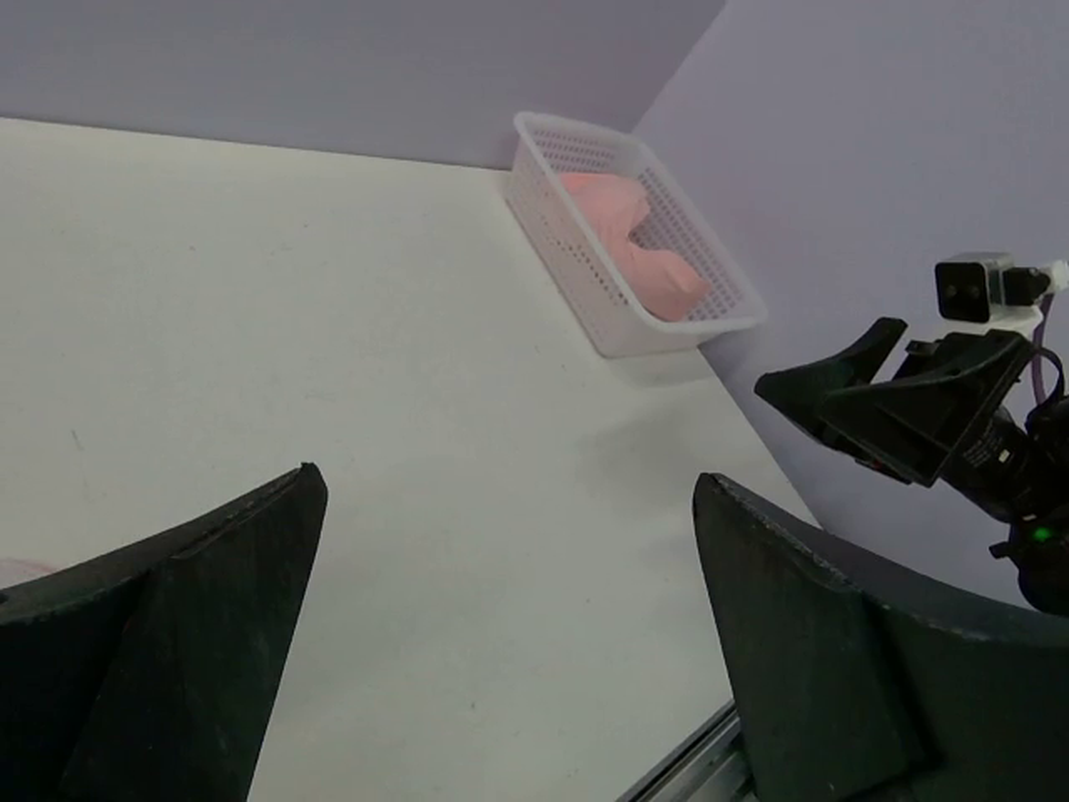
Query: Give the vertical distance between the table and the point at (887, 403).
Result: Its height is 31.1 cm.
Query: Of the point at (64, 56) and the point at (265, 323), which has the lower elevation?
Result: The point at (265, 323) is lower.
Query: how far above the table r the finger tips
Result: The drop is 34.3 cm.
